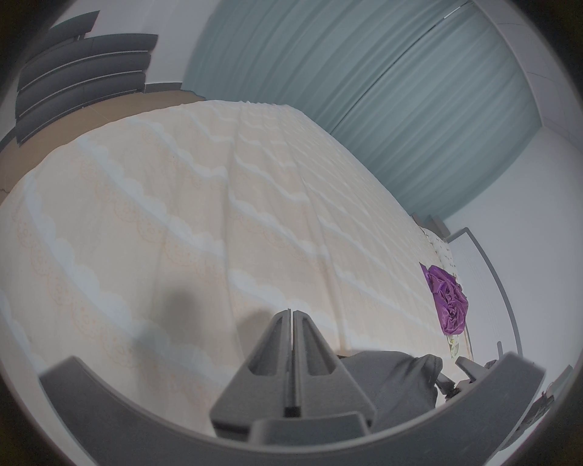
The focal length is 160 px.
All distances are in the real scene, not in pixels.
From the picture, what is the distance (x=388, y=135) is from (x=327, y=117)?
0.566 meters

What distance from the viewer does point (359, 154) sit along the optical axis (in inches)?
51.33

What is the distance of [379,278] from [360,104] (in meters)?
1.445

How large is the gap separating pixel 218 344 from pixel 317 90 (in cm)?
160.2

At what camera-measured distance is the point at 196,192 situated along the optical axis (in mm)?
132

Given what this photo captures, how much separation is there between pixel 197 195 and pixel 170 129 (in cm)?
12.1

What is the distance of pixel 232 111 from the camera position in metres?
0.281

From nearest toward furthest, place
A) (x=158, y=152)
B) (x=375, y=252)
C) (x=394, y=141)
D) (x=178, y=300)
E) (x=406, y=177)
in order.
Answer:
(x=178, y=300), (x=158, y=152), (x=375, y=252), (x=394, y=141), (x=406, y=177)

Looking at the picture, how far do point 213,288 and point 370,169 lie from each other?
1.657 m

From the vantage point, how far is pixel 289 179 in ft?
0.809

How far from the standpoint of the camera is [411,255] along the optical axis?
0.498 metres

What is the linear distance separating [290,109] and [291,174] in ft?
2.662

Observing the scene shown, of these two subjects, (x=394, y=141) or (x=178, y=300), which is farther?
(x=394, y=141)

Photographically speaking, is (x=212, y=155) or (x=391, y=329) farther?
(x=391, y=329)

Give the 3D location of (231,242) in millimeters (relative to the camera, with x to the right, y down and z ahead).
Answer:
(-50, 8, 130)

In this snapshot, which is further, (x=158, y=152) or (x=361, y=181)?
(x=361, y=181)

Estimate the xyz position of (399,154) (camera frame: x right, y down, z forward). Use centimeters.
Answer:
(101.9, -73.6, 120.2)

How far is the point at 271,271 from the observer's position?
0.137 meters

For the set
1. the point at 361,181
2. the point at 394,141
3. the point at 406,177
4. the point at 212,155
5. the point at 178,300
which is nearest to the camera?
the point at 178,300

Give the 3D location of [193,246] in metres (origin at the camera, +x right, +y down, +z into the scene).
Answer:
(-0.073, 0.010, 0.108)

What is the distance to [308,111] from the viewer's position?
1168 mm

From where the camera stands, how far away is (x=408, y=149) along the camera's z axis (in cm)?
114.2

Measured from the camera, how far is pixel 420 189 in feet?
4.443
